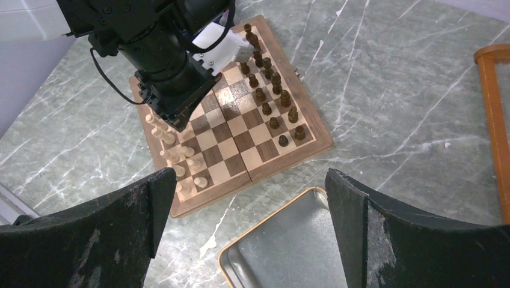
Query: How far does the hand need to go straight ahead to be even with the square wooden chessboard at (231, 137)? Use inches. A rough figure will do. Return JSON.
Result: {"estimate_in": 8}
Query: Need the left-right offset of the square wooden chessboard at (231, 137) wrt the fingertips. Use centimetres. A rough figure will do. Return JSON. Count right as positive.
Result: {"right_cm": -4}
